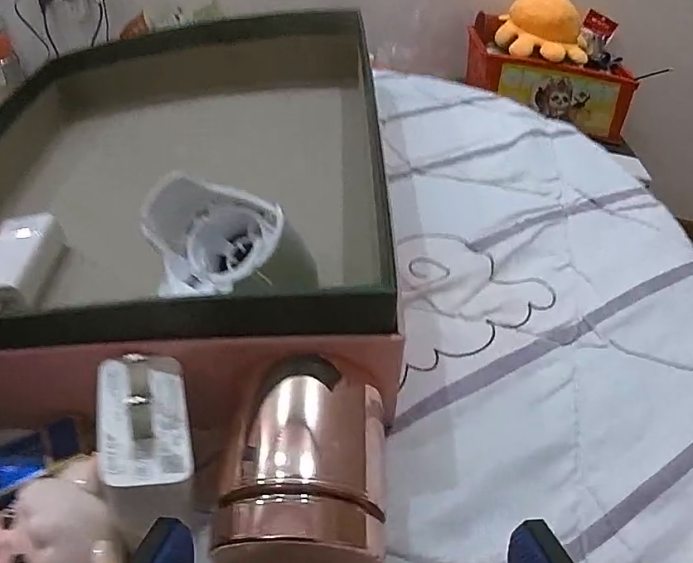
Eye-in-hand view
Relative to the camera, the white charger at pixel [18, 268] is deeper than the pig doll at pixel [43, 541] by 0.094 m.
The orange plush at pixel [541, 20] has a depth from the camera of 0.863 m.
Seen from the camera, of pixel [448, 6] and the copper cylinder at pixel [304, 483] the further one is pixel [448, 6].
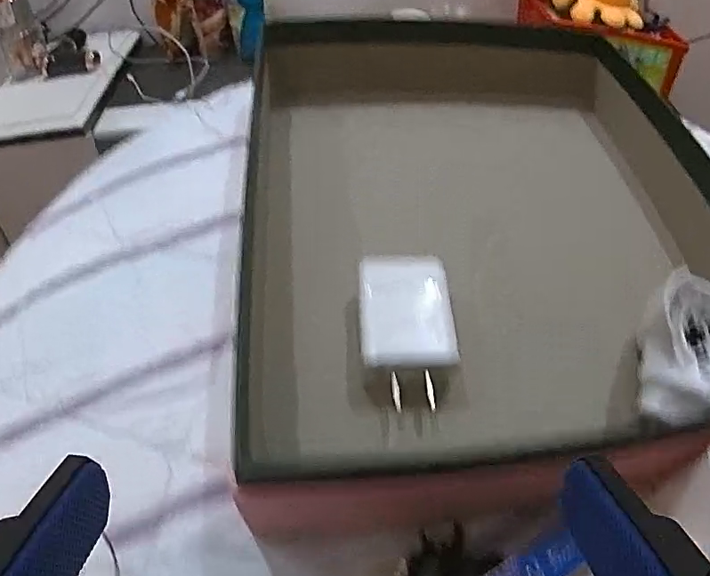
The white striped quilt at pixel [95, 322] has a depth from the camera of 0.230 m.
Seen from the camera, of pixel [370, 293] and the dark-rimmed pink box at pixel [531, 482] the further one is pixel [370, 293].
